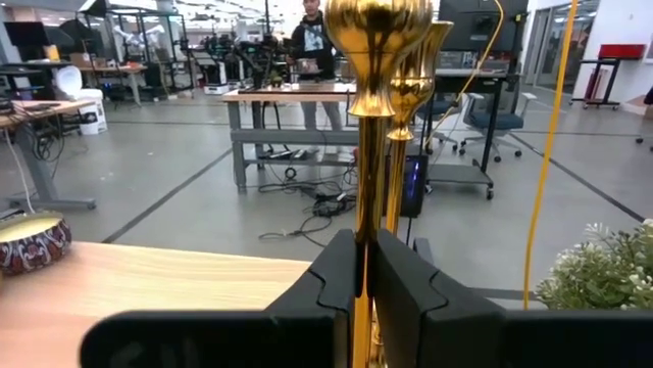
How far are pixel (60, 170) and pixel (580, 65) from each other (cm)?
It comes to 761.0cm.

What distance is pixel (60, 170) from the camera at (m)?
It's roughly 3.277m from the lens.

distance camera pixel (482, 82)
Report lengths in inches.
Estimated at 97.4in.

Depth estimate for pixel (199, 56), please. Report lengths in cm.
Looks like 564.8cm.

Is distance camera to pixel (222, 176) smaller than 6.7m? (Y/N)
Y.

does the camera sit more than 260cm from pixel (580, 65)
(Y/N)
Y.

